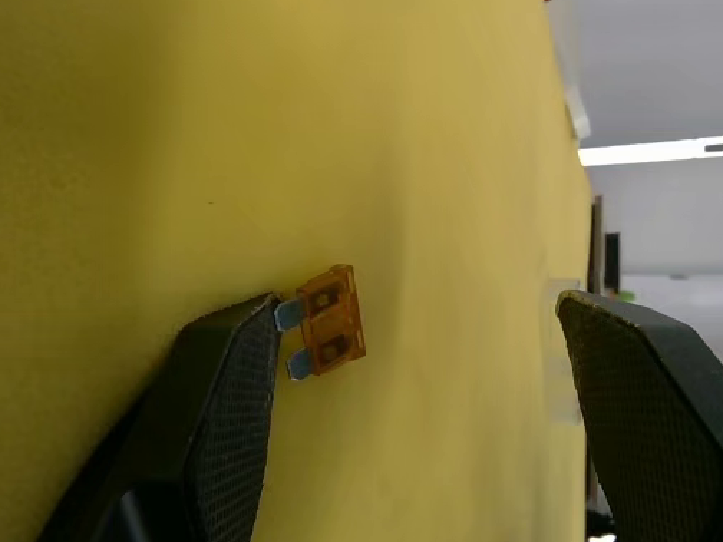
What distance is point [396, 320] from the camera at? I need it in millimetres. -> 146 millimetres
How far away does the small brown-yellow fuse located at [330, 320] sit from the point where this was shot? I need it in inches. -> 3.8 inches
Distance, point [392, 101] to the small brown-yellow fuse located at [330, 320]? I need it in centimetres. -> 7.8 centimetres
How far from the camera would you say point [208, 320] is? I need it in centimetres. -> 7.9 centimetres
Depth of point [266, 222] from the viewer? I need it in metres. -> 0.103 metres
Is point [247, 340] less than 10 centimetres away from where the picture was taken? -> Yes
